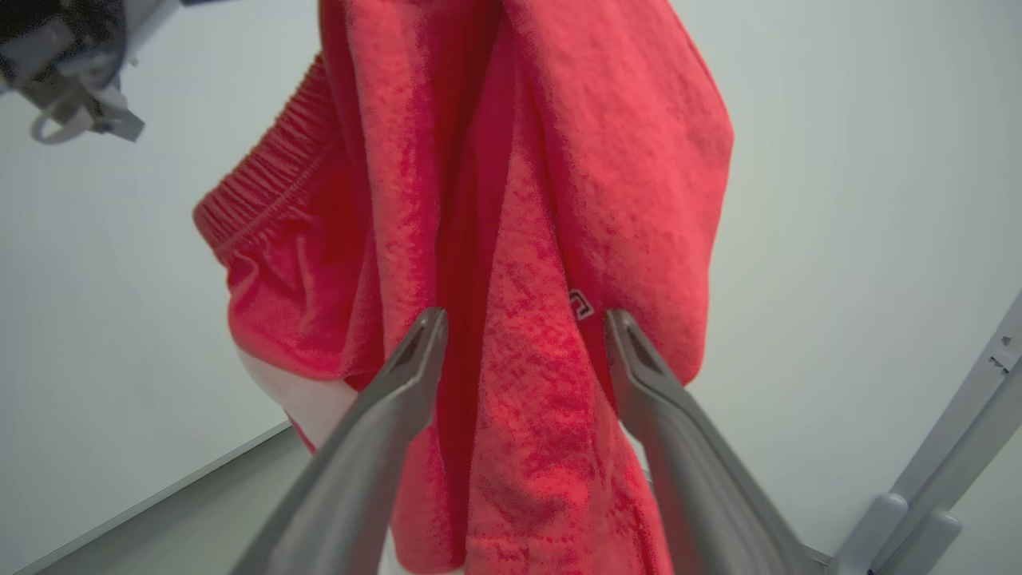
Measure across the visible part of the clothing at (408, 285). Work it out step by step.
Real size ~ 15.6 cm
Opposite edges: (228, 284), (707, 288)
Size in pixels = sqrt((707 - 228)**2 + (288 - 284)**2) = 479 px
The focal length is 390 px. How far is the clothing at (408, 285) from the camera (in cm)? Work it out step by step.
Distance from the camera = focal length * real size / size in pixels = 390 * 15.6 / 479 = 12.7 cm
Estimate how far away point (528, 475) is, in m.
0.107
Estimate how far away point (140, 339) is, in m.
0.476
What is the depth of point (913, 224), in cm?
45.8
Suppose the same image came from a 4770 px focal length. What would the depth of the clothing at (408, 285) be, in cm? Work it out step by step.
Distance from the camera = focal length * real size / size in pixels = 4770 * 15.6 / 479 = 155.3 cm
